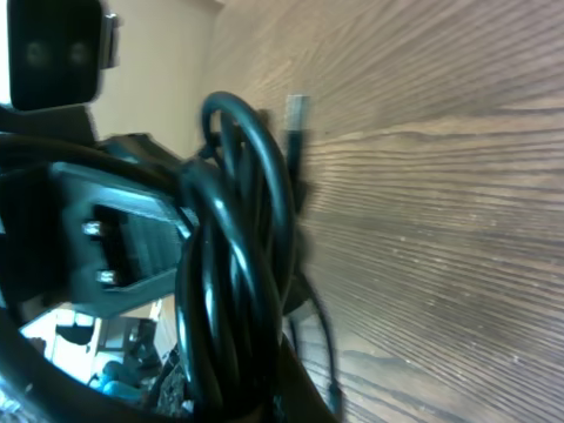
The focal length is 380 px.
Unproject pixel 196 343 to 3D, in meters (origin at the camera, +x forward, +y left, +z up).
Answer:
(0.074, 0.017, -0.026)

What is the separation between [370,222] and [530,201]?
0.384ft

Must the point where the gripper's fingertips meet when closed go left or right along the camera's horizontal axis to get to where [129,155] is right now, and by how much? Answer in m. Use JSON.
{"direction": "left", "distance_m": 0.051}

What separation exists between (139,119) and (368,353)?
29.19 inches

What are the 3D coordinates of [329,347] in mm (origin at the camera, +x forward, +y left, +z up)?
(305, -37, -107)

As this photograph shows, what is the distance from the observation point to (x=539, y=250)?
0.20 meters

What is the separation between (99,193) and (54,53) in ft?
0.17

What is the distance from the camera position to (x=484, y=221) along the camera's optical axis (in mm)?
225

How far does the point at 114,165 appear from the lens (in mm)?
126

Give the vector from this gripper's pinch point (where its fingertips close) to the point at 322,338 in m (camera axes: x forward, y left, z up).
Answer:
(0.237, -0.043, -0.075)

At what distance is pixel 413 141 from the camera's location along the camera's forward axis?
0.28 m

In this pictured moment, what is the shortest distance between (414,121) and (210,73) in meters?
0.67

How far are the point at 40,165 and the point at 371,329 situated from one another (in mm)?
241

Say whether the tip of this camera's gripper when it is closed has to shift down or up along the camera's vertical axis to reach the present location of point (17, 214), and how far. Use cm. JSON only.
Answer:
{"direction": "up", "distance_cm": 3.3}

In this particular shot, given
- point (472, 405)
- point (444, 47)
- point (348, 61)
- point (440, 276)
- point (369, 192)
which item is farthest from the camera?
point (348, 61)

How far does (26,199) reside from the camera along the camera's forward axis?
4.87 inches

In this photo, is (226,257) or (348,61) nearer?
(226,257)

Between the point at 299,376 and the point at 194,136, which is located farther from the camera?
the point at 194,136

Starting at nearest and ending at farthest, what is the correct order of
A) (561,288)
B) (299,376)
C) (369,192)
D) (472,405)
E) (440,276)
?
1. (299,376)
2. (561,288)
3. (472,405)
4. (440,276)
5. (369,192)

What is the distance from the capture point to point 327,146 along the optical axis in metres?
0.38

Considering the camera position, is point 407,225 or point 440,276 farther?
point 407,225

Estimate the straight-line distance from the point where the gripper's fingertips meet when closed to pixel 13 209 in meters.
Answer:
0.09

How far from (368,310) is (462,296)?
0.08m

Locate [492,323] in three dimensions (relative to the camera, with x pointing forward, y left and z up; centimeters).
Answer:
(21.1, -11.1, -5.9)

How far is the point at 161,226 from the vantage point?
5.30 inches

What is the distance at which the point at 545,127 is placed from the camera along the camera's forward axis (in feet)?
0.68

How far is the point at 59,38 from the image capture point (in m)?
0.13
